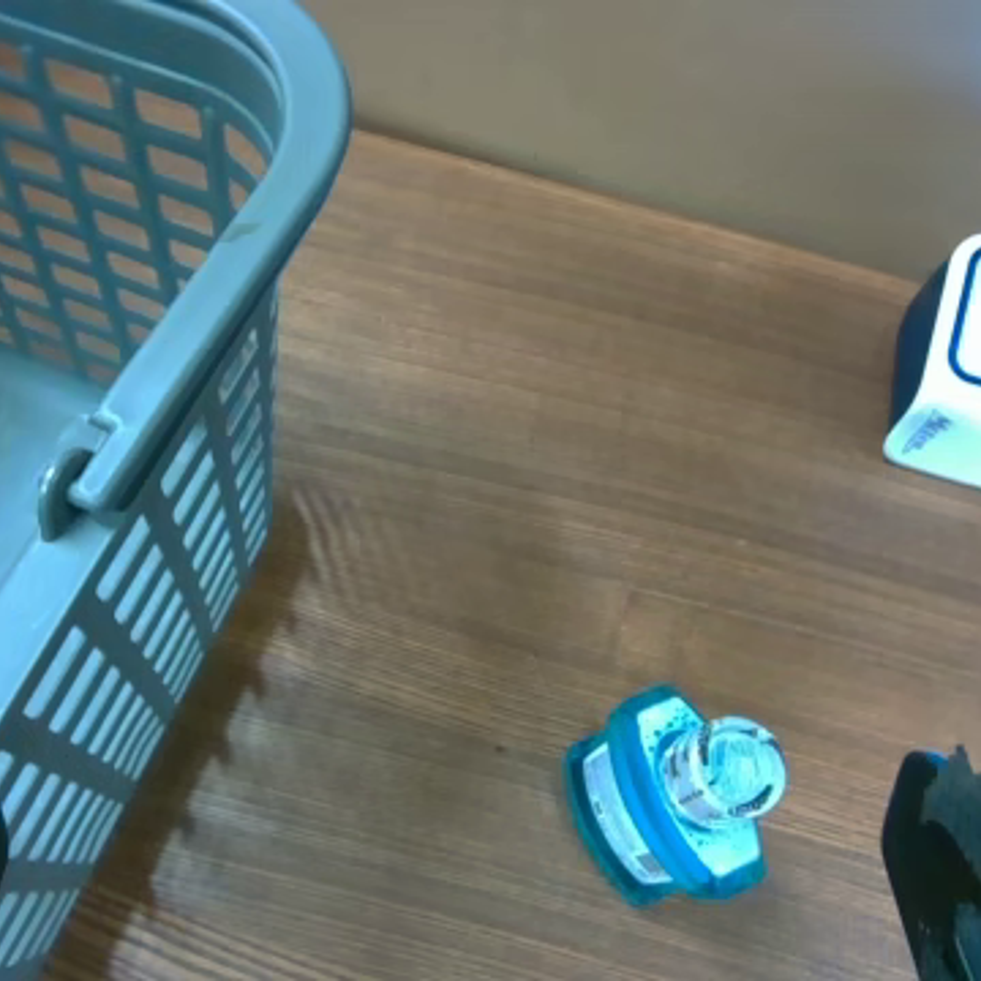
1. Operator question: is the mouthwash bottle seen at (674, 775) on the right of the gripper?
Yes.
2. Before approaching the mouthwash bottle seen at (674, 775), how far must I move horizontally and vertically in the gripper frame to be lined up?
The gripper should go 7.7 centimetres right and 14.5 centimetres down.
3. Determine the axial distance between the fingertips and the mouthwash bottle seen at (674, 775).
It's 15.6 centimetres.
